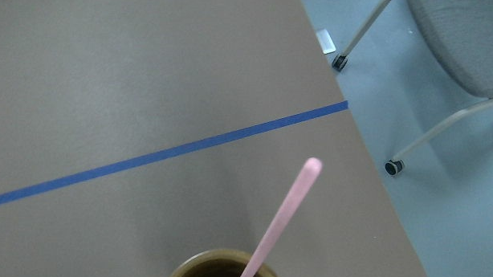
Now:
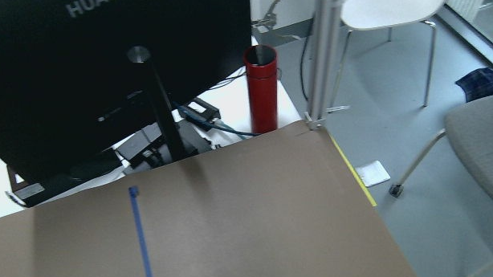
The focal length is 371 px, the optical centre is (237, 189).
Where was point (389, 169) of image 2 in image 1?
[337, 40]
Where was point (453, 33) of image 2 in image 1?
out of view
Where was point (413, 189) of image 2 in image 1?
[357, 64]
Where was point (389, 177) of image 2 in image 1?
[334, 49]
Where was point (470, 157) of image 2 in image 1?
[424, 11]
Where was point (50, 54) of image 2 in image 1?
out of view
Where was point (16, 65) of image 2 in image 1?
out of view
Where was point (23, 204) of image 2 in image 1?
out of view
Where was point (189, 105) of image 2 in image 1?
out of view
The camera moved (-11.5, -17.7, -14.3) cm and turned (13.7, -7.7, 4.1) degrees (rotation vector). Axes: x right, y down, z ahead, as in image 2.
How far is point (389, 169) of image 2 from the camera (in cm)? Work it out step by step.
In image 1: (337, 40)
Lens distortion: small
Corrected for the turn = (337, 40) rotated by (-13.7, 7.7, -4.1) degrees = (376, 123)
Shift in y = 123 - 169 = -46 px
Pixels from centre = 123 - 189 = -66 px
Depth = (focal length * move down - pixels from centre * move ahead) / shift = (371 * (-17.7) - (-66) * (-14.3)) / (-46) = (-6566.7 - 943.8) / (-46) = -7510.5 / (-46) = 163.3 cm
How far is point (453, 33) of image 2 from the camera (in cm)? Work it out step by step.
In image 1: out of view, so can't triangulate
Depth: about 207.1 cm
